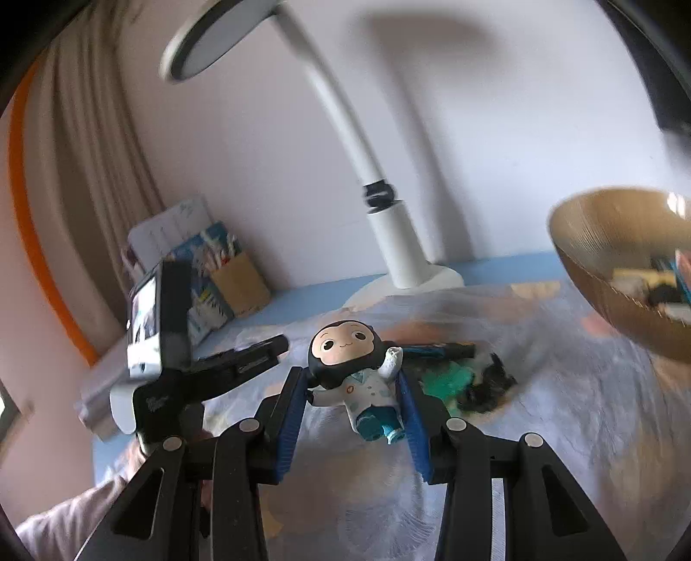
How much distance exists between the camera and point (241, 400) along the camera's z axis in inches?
11.44

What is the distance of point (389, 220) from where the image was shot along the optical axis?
0.954 ft

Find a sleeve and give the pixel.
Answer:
[65,522]

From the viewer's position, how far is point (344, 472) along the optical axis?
6.50 inches

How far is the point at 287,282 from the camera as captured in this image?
0.587m

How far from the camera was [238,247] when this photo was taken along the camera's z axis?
1.799 feet

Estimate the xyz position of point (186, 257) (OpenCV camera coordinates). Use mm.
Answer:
(-348, -92, 512)

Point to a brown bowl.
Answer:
(605, 268)

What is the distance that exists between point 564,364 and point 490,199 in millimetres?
231

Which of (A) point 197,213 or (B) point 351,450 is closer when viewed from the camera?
(B) point 351,450

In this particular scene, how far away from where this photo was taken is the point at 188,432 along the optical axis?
0.441 feet

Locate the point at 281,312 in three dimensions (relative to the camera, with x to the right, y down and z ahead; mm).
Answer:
(-118, 23, 489)

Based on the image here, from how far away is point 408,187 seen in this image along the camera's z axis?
342 mm

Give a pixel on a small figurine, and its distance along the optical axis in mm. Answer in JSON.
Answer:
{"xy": [356, 376], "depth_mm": 110}

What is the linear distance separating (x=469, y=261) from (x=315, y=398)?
323 mm

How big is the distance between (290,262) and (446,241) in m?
0.321

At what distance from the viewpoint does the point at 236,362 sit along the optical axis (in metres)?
0.173

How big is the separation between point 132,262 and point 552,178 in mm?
778

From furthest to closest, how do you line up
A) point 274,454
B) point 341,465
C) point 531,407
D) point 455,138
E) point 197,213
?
point 197,213 → point 455,138 → point 341,465 → point 531,407 → point 274,454

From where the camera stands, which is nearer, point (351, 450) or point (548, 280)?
point (351, 450)
